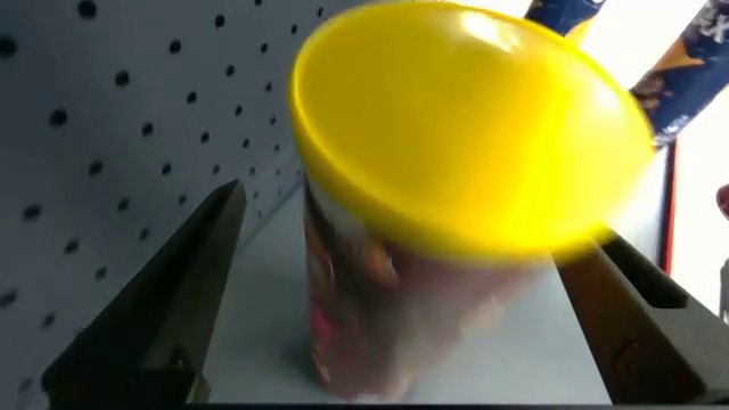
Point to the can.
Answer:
[457, 148]

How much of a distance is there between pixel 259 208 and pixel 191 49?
13.6 centimetres

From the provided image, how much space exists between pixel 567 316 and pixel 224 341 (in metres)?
0.236

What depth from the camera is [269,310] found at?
250 mm

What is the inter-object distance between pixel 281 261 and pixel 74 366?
8.28 inches

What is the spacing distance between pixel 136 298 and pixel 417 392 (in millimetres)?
195

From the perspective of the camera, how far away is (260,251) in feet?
0.910

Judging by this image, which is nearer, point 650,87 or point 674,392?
point 674,392

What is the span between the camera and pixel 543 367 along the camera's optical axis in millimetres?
244

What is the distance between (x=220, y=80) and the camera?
0.191 m

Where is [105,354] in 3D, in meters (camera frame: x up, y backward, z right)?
(-0.025, -0.065, -0.045)

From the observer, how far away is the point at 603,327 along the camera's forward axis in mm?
88

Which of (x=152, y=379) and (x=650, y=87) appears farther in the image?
(x=650, y=87)

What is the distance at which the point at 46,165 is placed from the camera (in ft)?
0.438

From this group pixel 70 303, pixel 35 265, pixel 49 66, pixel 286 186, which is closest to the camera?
pixel 49 66

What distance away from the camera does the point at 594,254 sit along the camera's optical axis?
0.093 metres

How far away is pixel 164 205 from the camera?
0.645 feet

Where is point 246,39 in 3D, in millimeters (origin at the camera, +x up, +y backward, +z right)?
(90, -195, -61)
